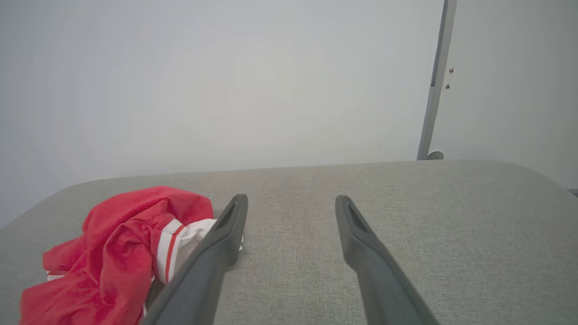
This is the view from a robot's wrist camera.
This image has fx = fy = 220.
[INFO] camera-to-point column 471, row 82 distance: 51cm
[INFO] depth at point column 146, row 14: 48cm
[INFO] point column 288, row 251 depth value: 27cm
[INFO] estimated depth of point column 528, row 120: 54cm
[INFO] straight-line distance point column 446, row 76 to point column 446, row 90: 4cm
